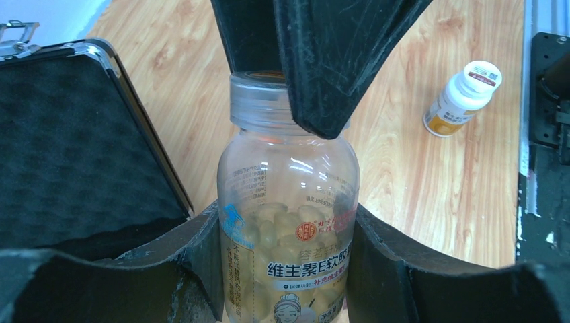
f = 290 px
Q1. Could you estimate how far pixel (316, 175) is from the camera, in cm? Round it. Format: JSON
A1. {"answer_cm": 9}

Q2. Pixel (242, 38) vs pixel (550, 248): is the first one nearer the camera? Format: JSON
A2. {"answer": true}

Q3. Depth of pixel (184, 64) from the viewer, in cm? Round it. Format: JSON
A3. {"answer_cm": 47}

